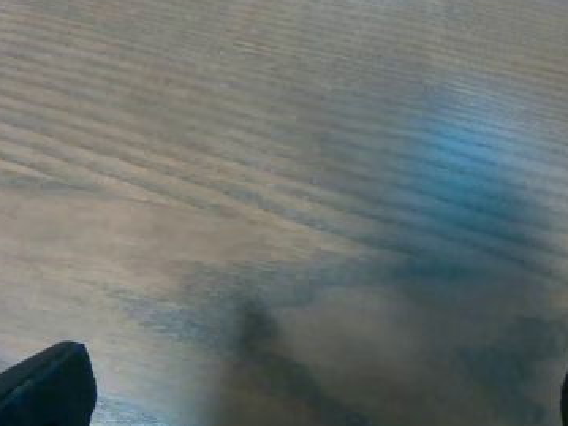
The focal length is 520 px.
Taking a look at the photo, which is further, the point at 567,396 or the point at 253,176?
the point at 253,176

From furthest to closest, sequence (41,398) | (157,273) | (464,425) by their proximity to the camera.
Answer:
(157,273)
(464,425)
(41,398)

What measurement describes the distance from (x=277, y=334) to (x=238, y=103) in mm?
95

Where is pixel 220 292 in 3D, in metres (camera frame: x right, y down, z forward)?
(-0.022, 0.027, 0.184)

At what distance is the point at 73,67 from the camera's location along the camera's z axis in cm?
22.3

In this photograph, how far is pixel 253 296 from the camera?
0.598 feet

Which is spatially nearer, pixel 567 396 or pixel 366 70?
pixel 567 396

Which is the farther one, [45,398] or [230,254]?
[230,254]

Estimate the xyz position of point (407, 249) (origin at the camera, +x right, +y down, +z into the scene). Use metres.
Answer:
(0.046, 0.013, 0.187)

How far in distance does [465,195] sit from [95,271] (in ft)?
0.458

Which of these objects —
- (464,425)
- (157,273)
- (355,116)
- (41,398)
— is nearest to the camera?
(41,398)

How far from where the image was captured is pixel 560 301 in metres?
0.177

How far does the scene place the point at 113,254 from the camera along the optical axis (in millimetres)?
190

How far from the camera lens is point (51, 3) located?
9.37 inches

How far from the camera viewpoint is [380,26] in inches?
8.98

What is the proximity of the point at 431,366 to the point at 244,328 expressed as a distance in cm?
6.4

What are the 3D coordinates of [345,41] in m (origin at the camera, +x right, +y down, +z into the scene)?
(0.028, -0.076, 0.225)

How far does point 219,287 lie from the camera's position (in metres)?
0.184

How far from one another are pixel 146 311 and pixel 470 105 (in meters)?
0.151

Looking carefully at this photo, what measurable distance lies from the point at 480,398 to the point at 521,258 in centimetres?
5.3

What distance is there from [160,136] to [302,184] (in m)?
0.061

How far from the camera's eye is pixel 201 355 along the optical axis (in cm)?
17.5

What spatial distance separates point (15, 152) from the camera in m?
0.208
